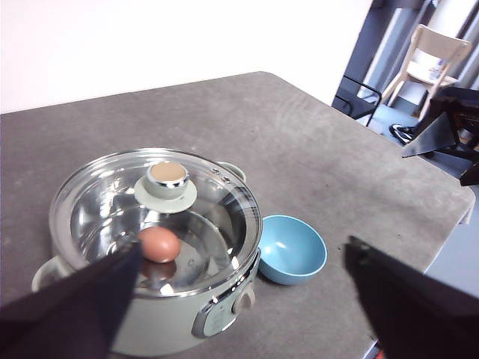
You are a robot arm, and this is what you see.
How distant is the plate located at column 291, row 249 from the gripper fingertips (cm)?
It measures 44.4 centimetres.
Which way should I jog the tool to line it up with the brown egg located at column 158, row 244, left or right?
Should be left.
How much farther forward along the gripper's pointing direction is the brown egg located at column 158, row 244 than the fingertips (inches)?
Roughly 10.5 inches.
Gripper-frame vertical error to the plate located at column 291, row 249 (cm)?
For the arm to point straight at the plate located at column 291, row 249, its up/down shift in the gripper's frame is 23.2 centimetres down.
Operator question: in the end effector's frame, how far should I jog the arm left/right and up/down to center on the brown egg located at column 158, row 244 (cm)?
You'd move 11.1 centimetres to the left and 16.0 centimetres down.
